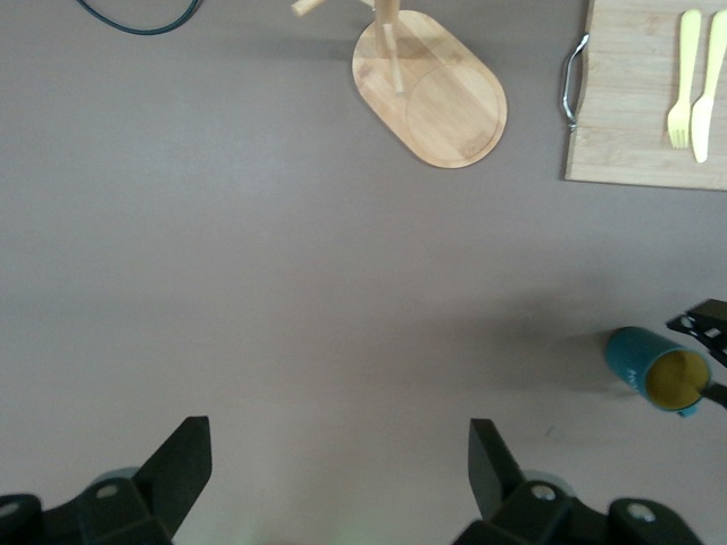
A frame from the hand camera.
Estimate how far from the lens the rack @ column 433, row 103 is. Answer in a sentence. I'd estimate 56.0 cm.
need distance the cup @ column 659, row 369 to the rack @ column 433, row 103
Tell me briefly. roughly 45.4 cm
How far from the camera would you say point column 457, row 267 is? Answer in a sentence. Point column 457, row 267 sits about 60.5 cm away.
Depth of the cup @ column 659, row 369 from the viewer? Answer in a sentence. That's 57.1 cm.
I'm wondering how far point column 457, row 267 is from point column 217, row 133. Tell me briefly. Somewhere around 37.0 cm.
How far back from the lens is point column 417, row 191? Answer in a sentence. The depth is 58.9 cm.
